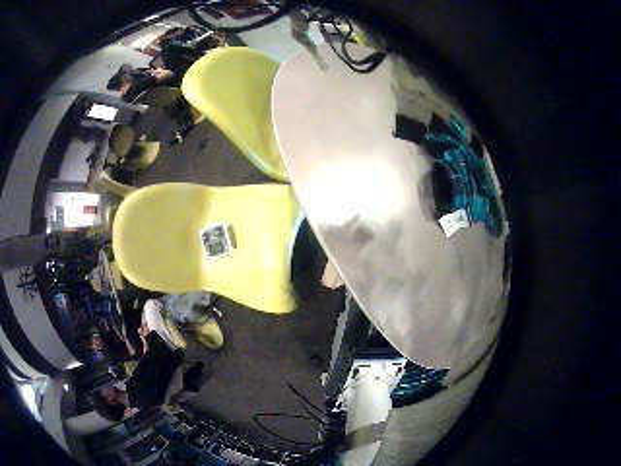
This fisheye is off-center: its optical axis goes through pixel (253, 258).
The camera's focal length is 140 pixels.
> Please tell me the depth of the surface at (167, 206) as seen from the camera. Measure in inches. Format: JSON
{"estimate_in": 20.0}
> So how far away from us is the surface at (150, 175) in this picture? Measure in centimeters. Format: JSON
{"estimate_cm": 181.1}
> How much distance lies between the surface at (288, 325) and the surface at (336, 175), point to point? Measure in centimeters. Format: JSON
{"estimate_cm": 110.2}
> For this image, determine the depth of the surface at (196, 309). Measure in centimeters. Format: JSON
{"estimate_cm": 103.4}
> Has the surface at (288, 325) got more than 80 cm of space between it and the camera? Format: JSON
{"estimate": true}
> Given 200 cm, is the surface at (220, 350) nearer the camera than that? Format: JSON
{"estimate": true}
